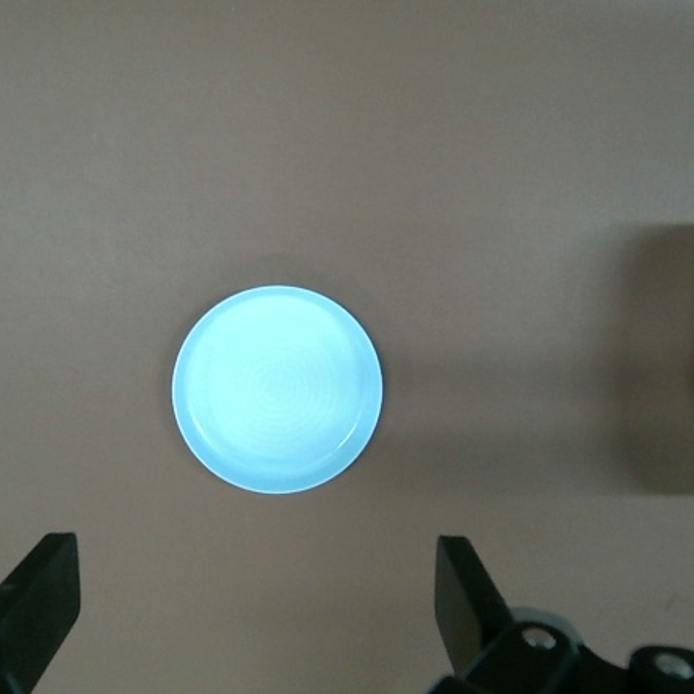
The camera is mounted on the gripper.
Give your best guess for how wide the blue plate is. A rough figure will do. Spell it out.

nineteen centimetres

